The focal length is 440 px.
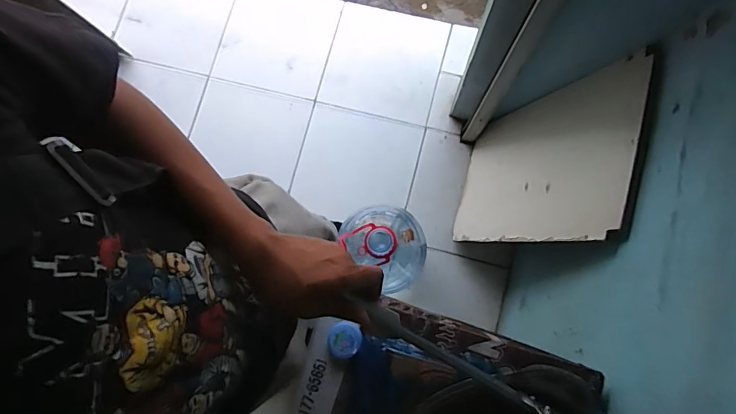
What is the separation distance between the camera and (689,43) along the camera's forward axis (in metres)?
0.739

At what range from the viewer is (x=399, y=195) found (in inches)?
58.79

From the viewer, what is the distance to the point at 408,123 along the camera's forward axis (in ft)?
4.805

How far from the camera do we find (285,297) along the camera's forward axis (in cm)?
43.1

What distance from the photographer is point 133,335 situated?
0.282 metres

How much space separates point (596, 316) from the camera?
84.3 centimetres

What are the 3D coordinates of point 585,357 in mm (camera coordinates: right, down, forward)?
(411, 284, 829)

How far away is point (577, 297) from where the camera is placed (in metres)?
0.923

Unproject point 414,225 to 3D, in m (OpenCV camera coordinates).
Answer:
(0.130, 0.051, 1.212)

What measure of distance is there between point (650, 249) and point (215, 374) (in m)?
0.713

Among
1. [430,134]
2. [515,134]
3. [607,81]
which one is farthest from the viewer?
[430,134]

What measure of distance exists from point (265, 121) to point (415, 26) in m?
0.632

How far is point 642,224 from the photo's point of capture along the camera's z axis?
30.08 inches

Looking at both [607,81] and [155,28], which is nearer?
[607,81]

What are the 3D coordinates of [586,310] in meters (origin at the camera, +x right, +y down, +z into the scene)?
(0.437, 0.207, 0.875)

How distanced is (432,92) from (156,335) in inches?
52.93

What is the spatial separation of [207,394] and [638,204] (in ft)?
2.461

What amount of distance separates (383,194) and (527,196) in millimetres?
544

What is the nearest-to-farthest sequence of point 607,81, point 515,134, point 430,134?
point 607,81 → point 515,134 → point 430,134

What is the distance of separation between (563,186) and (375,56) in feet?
2.781

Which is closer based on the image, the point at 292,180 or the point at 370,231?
the point at 370,231

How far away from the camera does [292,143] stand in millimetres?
1535

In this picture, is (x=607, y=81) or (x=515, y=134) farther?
(x=515, y=134)
